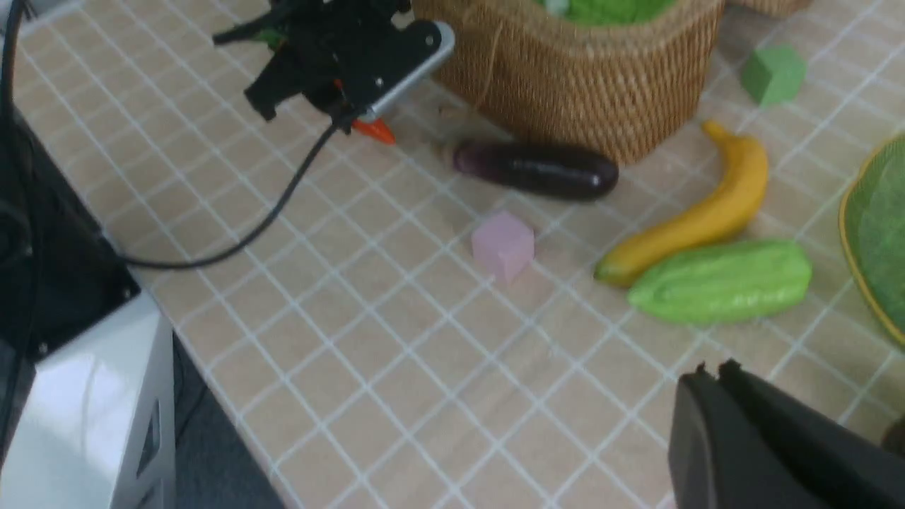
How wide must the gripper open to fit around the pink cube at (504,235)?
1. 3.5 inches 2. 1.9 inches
2
